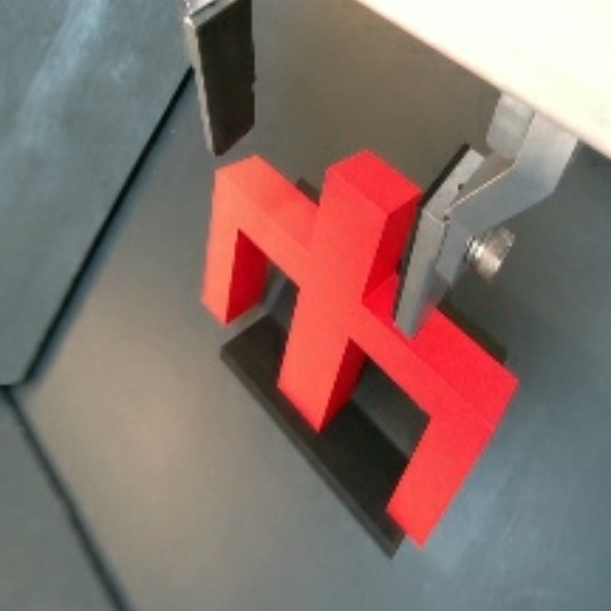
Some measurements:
<question>How far is the spot at (394, 462) from where the picture was taken? A rough figure will do.</question>
<answer>23 centimetres</answer>
<question>Depth reading at the spot at (485, 134)? A rough figure will do.</question>
<answer>25 centimetres</answer>
<question>What distance separates the spot at (448, 476) from the camera? A rough figure will do.</question>
<answer>18 centimetres</answer>
<question>Let me know the depth of the spot at (227, 216). A rough figure will do.</question>
<answer>23 centimetres</answer>
<question>How far is it from the spot at (369, 207) over to the spot at (227, 216)? A rough figure will do.</question>
<answer>9 centimetres</answer>
<question>If you measured from the camera, would the spot at (369, 207) or the spot at (400, 74) be closer?</question>
<answer>The spot at (369, 207)</answer>
<question>What's the camera depth reading for the spot at (270, 213)? A rough figure will do.</question>
<answer>21 centimetres</answer>
<question>Please compute the straight-line distance between the spot at (270, 213) and the spot at (400, 74). A rough figure will do.</question>
<answer>13 centimetres</answer>
